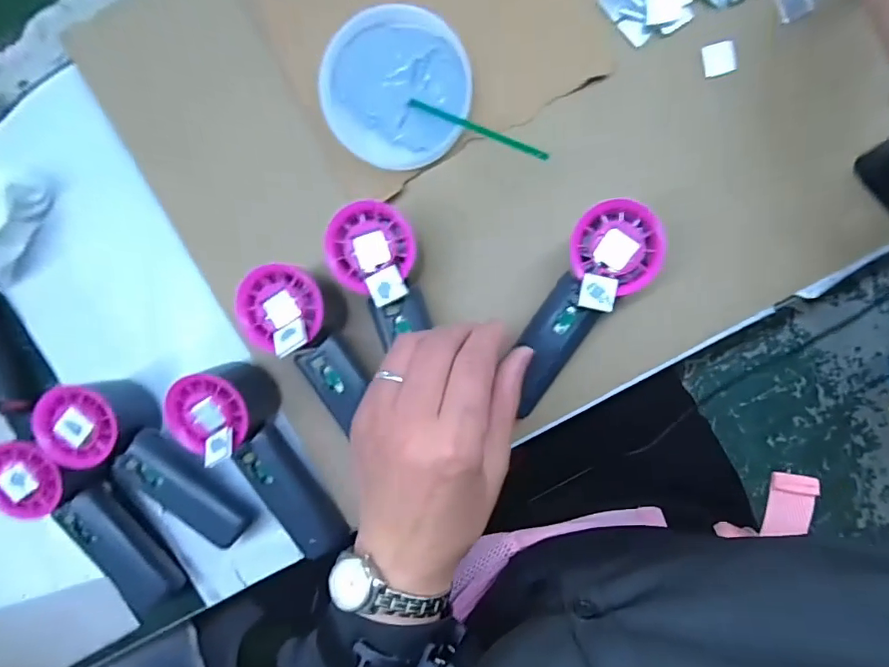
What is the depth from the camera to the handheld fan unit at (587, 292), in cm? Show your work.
Opposite edges: (667, 244), (519, 404)
True span across the line of sight ≈ 14.1 cm
Apparent span = √((667 − 519)² + (404 − 244)²) = 218 px
Focal length ≈ 520 px
Depth = focal length × true span ÷ apparent span = 520 × 14.1 ÷ 218 = 33.6 cm
